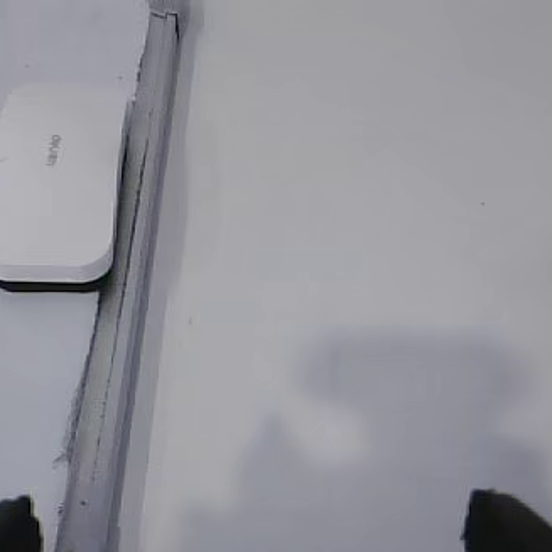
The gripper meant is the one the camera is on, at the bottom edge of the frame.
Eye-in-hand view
If we only count the gripper's forward direction, how far is the eraser near column 53, row 183 from the fingertips? Measure in millimeters. Return JSON.
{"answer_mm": 294}
How far is the eraser near column 53, row 183 laterally from where the fingertips are? Measure in millimeters. Return JSON. Positive means right.
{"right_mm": -87}
